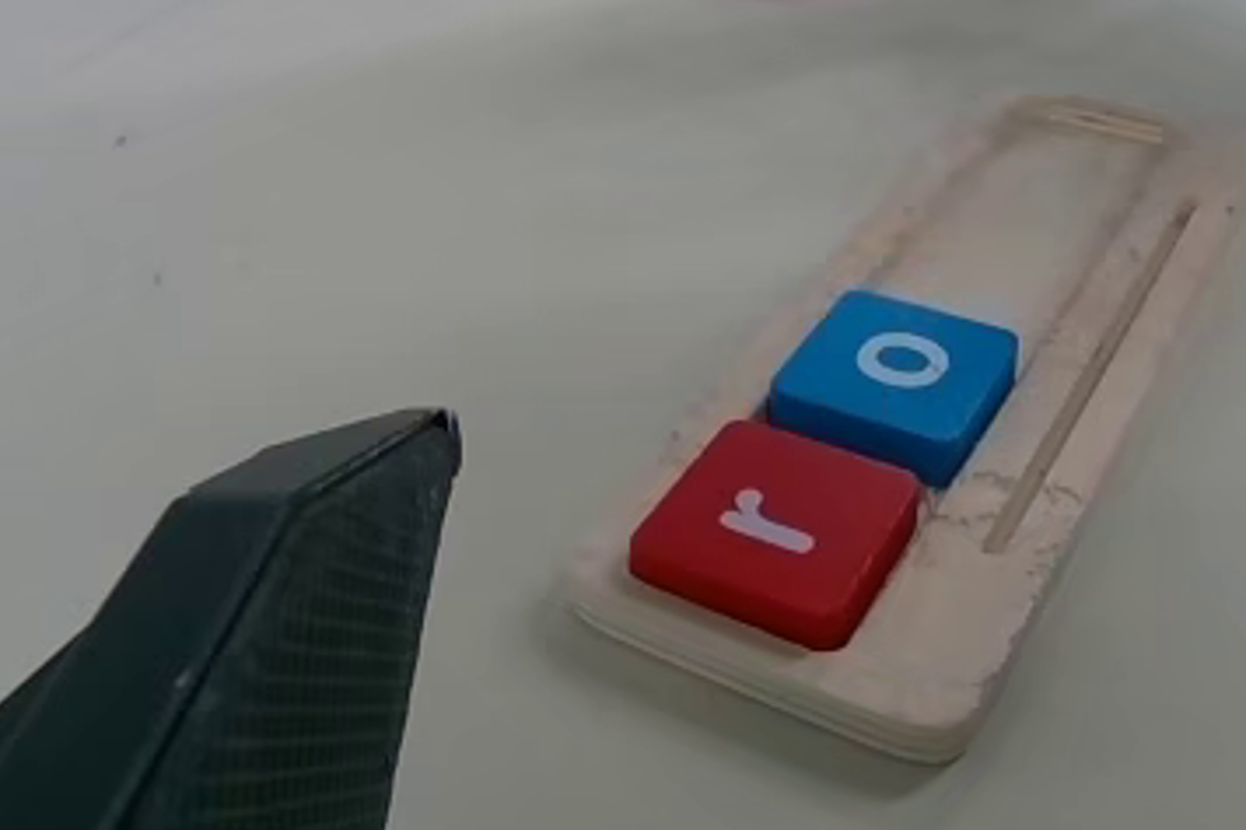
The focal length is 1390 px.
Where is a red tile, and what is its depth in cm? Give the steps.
Pixel: (782, 530)
Edges: (675, 488), (886, 571)
Size in pixels = sqrt((886 - 675)**2 + (571 - 488)**2) = 227 px
Physical size ~ 3.4 cm
Distance = focal length * physical size / size in pixels = 1390 * 3.4 / 227 = 20.8 cm
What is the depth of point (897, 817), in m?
0.177
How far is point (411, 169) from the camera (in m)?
0.309
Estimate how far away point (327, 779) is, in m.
0.075
